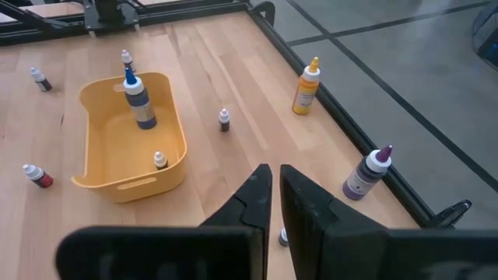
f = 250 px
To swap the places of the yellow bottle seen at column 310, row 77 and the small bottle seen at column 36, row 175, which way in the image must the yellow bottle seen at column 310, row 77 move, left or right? left
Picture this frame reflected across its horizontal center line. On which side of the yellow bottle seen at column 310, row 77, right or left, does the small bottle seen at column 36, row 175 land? left
